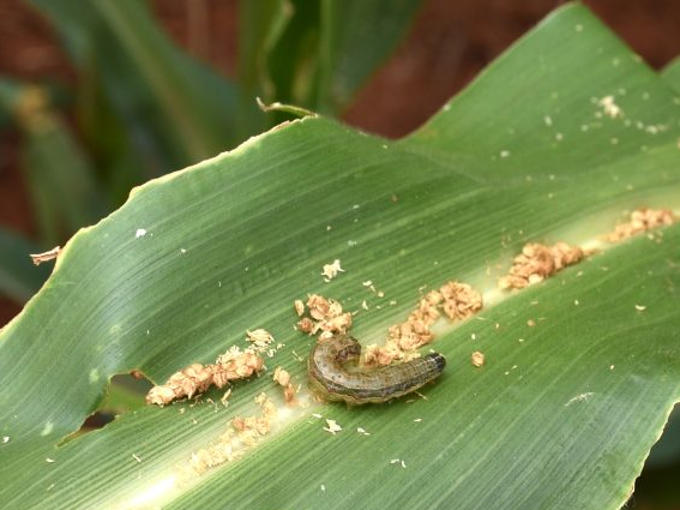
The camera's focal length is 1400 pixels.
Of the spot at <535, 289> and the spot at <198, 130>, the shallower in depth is the spot at <535, 289>.
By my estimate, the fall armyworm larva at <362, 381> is 25.7 centimeters from the camera.
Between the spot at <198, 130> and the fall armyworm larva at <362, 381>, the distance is 21.8 centimeters.
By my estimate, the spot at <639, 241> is 28.2 centimeters from the camera.
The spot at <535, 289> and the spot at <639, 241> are 2.5 centimeters apart.
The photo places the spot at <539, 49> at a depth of 29.6 centimeters.
